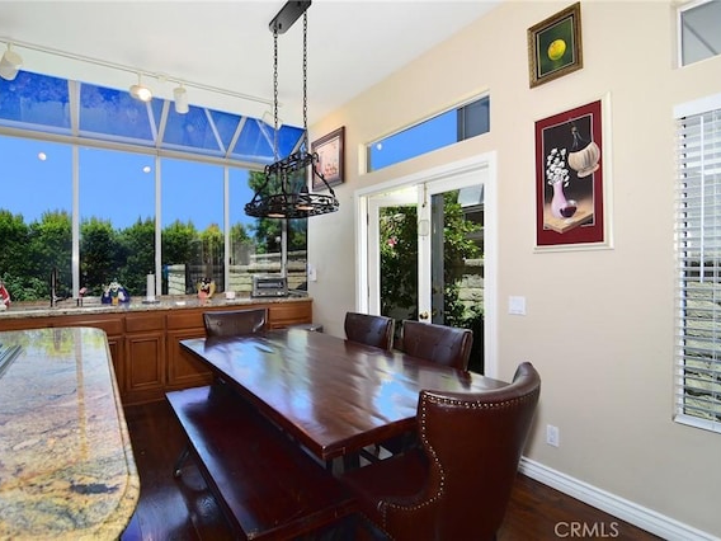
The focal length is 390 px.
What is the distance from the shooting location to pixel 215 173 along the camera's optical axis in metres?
4.97

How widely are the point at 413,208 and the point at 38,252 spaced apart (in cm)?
375

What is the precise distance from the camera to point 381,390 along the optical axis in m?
1.71

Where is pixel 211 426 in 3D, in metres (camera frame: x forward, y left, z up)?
(2.02, 0.78, -0.81)

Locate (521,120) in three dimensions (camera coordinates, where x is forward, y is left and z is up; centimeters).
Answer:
(254, -102, 96)

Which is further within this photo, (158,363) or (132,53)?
(158,363)

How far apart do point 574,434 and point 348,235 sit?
2693mm

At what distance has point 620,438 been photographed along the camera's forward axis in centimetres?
210

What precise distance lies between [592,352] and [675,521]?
82 centimetres

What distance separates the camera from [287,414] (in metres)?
1.45

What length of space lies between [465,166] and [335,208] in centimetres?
109

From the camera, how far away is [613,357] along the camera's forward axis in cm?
214

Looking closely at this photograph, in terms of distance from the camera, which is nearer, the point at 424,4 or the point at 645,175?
the point at 645,175

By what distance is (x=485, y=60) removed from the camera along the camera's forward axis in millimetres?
2753

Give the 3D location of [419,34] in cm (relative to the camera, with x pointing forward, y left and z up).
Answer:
(299, -44, 179)

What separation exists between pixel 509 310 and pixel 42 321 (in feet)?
12.6

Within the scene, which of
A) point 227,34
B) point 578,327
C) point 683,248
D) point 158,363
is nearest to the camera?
point 683,248

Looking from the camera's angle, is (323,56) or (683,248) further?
(323,56)

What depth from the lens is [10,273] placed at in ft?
12.3

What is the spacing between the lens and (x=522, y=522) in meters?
2.03

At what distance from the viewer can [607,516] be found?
209 centimetres

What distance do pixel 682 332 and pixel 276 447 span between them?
2.01m

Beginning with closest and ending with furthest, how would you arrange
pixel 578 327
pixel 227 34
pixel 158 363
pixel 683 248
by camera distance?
1. pixel 683 248
2. pixel 578 327
3. pixel 227 34
4. pixel 158 363
